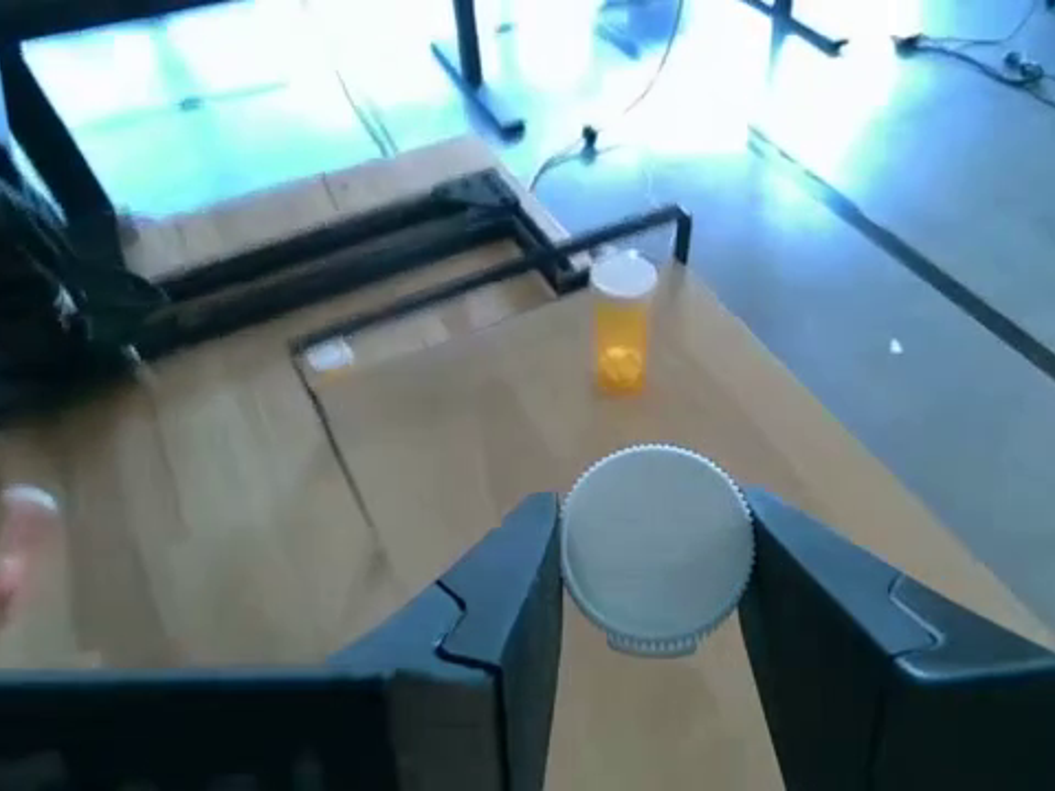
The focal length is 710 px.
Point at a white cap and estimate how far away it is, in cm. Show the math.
Pixel: (653, 546)
Edges: (657, 444), (657, 655)
Apparent size = 655 − 444 = 211 px
Real size ≈ 2.8 cm
Depth = focal length × real size / apparent size = 710 × 2.8 / 211 = 9.4 cm
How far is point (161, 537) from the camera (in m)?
0.441
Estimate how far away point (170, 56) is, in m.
2.702
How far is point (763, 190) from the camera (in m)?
2.101
